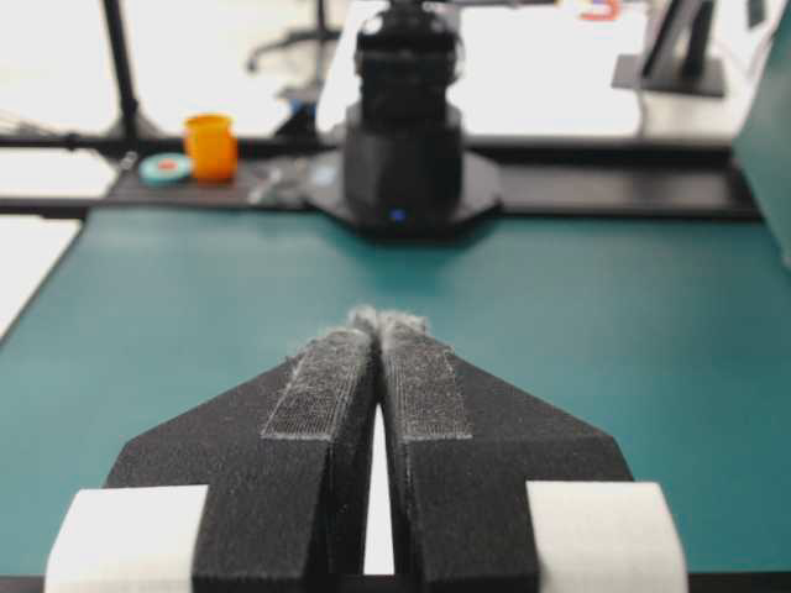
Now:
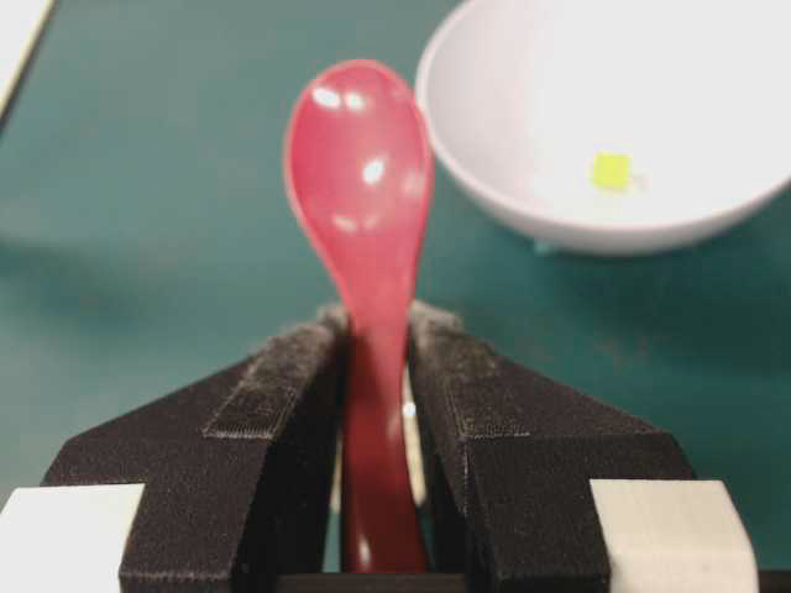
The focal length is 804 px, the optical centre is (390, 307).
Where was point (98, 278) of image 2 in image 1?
out of view
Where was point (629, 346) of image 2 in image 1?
out of view
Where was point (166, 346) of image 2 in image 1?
out of view
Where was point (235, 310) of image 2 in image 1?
out of view
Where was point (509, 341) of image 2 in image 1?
out of view
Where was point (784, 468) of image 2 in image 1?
out of view
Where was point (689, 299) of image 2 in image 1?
out of view
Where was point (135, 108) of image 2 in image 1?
[53, 439]
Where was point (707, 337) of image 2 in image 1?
out of view
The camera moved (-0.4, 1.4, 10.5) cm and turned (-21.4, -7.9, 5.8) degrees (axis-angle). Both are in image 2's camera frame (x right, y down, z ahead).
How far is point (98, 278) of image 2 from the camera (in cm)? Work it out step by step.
Match in image 1: out of view, so can't triangulate
Depth by eye ≈ 38.9 cm
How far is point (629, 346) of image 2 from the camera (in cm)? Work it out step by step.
Match in image 1: out of view, so can't triangulate
Depth by eye ≈ 32.3 cm
